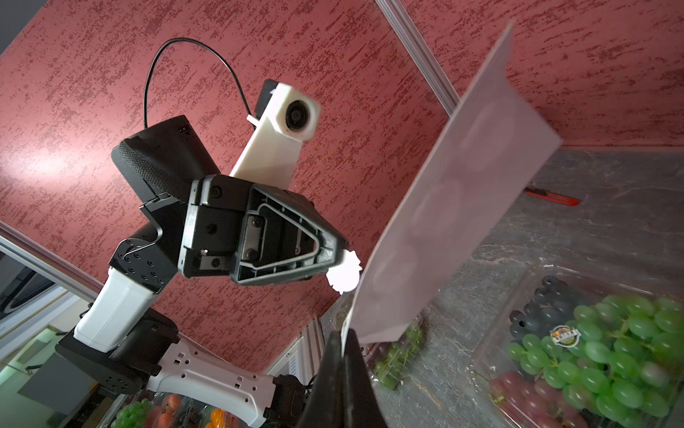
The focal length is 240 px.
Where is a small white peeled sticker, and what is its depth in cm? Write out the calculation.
Pixel: (343, 275)
Edges: (333, 289), (358, 258)
Span in the image = sqrt((358 - 333)**2 + (289 - 258)**2) = 40 px
True span ~ 2.3 cm
Depth = focal length * true span / span in the image = 240 * 2.3 / 40 = 13.8 cm
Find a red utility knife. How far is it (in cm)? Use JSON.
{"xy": [542, 193], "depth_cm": 48.0}
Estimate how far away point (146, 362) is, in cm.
36.1
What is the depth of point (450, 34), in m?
0.564
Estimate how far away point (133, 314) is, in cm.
29.2
